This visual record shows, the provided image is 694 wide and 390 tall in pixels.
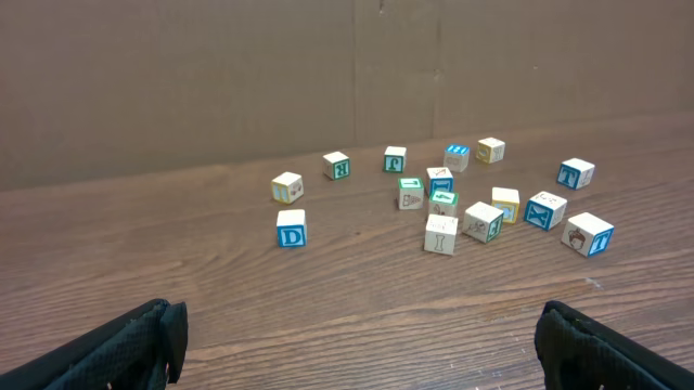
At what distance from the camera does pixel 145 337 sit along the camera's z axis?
0.080m

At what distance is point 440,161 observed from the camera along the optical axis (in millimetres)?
573

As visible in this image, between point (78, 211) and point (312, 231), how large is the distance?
34.5cm

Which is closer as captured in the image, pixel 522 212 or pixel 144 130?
pixel 522 212

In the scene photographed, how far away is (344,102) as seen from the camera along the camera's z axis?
1.938 feet

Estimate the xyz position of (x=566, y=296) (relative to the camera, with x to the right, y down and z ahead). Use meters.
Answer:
(0.197, 0.091, 0.316)

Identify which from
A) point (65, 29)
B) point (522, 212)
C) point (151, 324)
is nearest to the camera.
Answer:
point (151, 324)

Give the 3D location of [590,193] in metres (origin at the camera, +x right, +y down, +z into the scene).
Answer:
(0.323, -0.004, 0.465)

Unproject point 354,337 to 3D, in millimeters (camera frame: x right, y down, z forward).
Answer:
(5, 116, 288)

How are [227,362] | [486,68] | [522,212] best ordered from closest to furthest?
[227,362] → [522,212] → [486,68]

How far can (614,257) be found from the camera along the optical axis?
1.169 ft

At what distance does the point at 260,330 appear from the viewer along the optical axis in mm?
298

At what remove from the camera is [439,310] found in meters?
0.308

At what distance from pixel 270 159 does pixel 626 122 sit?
68.7 cm

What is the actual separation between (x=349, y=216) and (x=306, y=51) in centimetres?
27.3

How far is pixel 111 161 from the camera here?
569 millimetres

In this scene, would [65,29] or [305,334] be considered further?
[65,29]

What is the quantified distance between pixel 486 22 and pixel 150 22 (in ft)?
1.673

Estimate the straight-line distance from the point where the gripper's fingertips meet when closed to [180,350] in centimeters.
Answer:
4.6

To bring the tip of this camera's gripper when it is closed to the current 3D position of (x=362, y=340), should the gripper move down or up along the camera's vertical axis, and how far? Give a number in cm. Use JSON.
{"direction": "down", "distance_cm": 8.3}

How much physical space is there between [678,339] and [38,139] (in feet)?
2.625

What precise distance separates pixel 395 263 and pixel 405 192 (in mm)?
108

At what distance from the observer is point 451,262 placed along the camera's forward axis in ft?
1.189

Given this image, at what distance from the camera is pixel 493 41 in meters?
0.590

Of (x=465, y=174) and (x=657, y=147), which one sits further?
(x=657, y=147)

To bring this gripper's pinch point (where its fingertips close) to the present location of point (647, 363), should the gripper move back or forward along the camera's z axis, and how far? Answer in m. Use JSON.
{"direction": "back", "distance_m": 0.033}

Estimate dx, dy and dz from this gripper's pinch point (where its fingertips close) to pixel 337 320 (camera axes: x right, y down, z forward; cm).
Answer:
(-0.8, 7.4, 21.0)
